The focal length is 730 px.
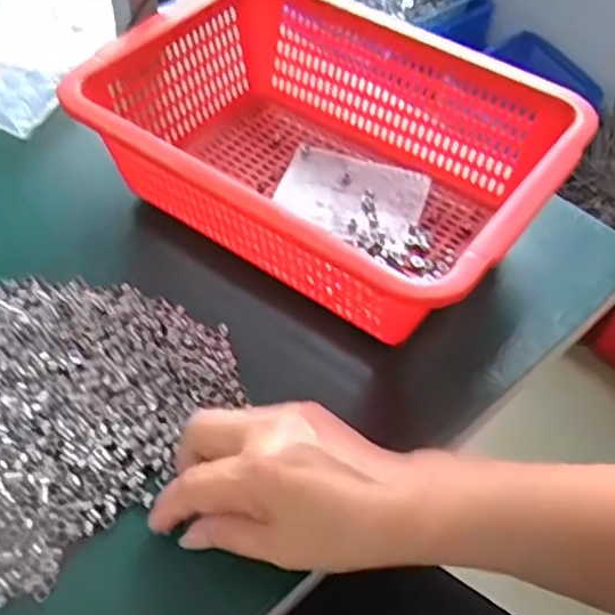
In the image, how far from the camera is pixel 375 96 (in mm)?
590

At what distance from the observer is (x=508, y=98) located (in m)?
0.531

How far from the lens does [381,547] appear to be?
1.147ft

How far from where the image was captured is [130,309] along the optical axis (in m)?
0.481

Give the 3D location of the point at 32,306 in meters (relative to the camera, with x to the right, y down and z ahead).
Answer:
(-0.183, -0.001, 0.480)

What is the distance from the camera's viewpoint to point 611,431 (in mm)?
1398

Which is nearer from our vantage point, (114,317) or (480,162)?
(114,317)

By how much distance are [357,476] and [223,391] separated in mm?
122

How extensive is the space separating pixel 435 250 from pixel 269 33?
0.240 meters

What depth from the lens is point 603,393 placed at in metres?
1.404

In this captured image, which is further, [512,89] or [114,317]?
[512,89]

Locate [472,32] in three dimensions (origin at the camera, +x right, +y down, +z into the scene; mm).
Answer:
(420, -700, 1901)

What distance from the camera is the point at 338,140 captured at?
60.8cm

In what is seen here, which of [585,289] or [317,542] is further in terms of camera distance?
[585,289]

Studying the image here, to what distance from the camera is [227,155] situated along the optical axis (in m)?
0.584

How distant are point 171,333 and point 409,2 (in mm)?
1593

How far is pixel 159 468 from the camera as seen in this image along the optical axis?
0.413 metres

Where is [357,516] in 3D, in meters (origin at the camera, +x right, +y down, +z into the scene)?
(0.024, 0.099, 0.345)

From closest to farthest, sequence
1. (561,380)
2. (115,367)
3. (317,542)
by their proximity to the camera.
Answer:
(317,542), (115,367), (561,380)

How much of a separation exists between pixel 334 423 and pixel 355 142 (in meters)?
0.299

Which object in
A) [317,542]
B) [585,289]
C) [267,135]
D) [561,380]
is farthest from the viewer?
[561,380]

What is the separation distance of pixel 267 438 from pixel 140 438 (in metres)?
0.104

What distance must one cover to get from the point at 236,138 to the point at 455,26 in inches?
58.57
